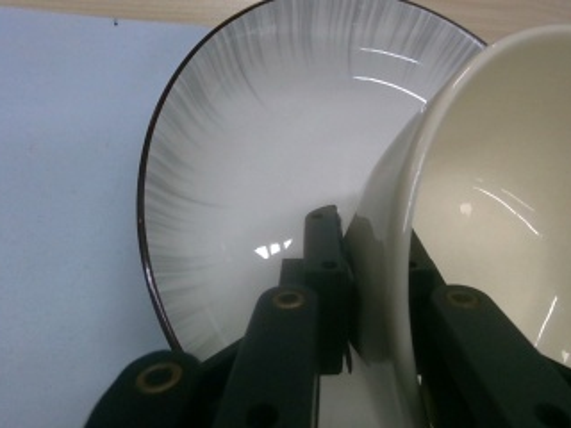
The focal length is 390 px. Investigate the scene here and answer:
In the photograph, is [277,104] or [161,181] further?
[277,104]

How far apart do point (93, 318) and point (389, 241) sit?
0.10 m

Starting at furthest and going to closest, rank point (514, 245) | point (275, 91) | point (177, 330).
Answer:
point (275, 91), point (514, 245), point (177, 330)

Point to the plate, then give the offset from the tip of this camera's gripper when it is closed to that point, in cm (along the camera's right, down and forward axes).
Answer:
[250, 134], offset (-3.1, -3.6, 3.0)

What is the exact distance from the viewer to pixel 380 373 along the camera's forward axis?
0.07 m

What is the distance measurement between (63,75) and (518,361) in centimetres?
15.7

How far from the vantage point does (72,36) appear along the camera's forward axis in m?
0.14

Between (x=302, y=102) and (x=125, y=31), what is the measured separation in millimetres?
72

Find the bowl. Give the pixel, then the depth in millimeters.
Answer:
(554, 179), 112 millimeters

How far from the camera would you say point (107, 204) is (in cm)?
13.2

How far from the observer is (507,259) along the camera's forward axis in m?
0.12

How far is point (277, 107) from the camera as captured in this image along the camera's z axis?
149 mm

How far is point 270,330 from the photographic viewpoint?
6.1 cm

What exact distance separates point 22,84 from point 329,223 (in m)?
0.12

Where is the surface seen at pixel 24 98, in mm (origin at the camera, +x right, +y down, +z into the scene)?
(-86, -38, 134)

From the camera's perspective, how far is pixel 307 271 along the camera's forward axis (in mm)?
75

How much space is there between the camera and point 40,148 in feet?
0.43

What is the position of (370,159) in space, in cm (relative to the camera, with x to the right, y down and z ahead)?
(3.6, -2.3, 16.0)

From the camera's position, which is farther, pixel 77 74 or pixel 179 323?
pixel 77 74
